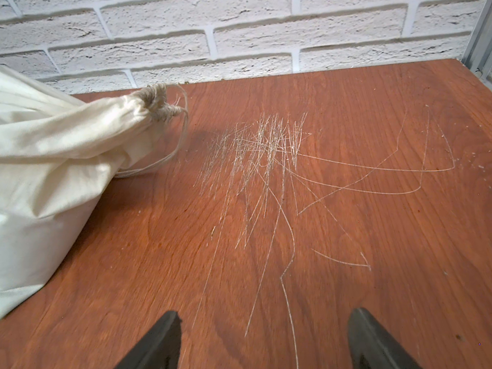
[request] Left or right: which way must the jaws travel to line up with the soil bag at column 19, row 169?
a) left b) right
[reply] a)
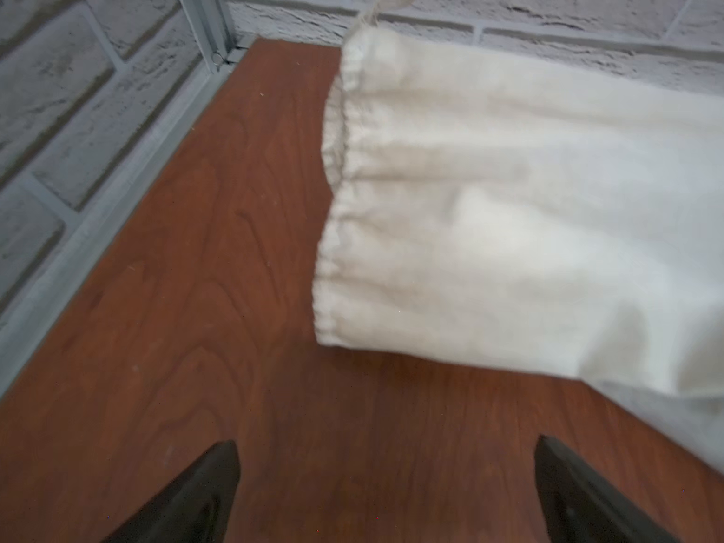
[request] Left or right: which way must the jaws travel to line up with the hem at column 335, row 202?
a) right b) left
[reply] b)
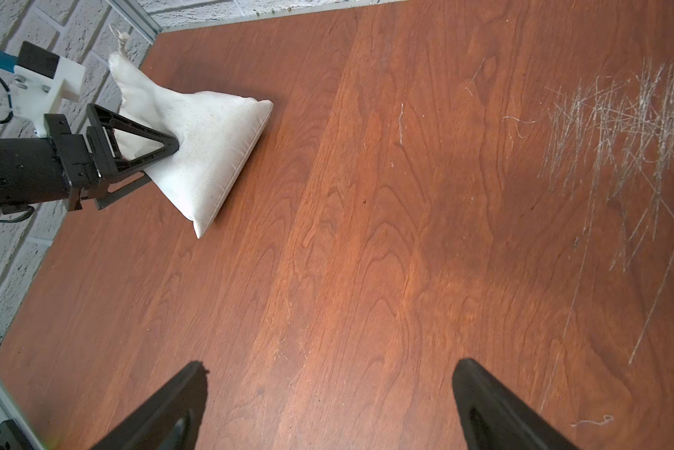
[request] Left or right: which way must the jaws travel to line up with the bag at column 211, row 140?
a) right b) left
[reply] b)
